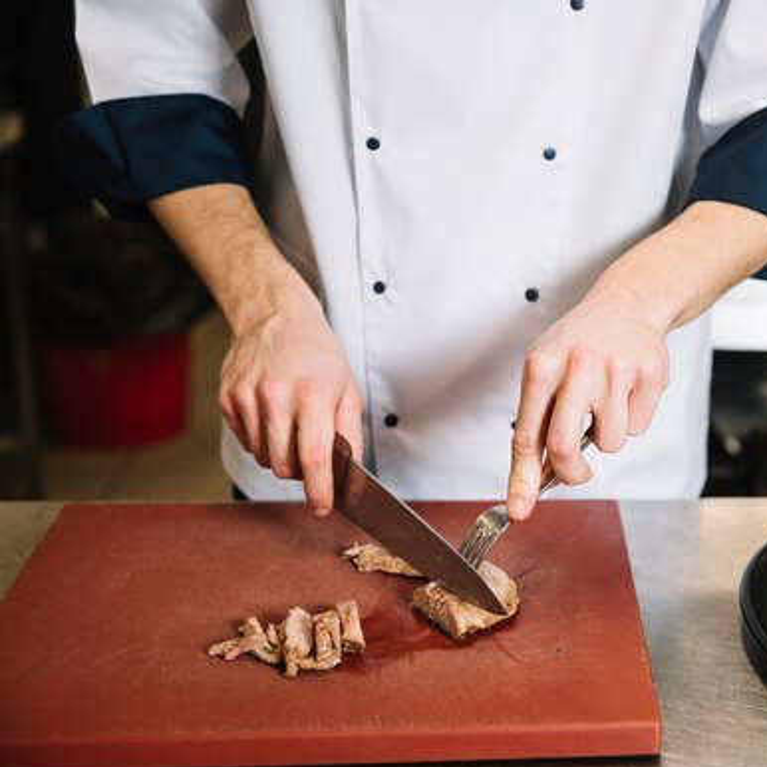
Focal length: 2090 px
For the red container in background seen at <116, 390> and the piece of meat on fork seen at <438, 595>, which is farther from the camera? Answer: the red container in background
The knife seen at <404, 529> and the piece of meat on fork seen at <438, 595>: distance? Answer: 5 cm
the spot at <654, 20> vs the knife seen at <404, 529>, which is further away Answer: the spot at <654, 20>
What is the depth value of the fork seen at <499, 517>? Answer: 143 cm
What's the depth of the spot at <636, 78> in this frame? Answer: 161 cm
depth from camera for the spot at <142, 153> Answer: 163 cm
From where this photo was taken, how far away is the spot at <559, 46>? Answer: 158 cm
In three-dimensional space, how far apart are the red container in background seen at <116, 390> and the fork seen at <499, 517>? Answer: 237 cm
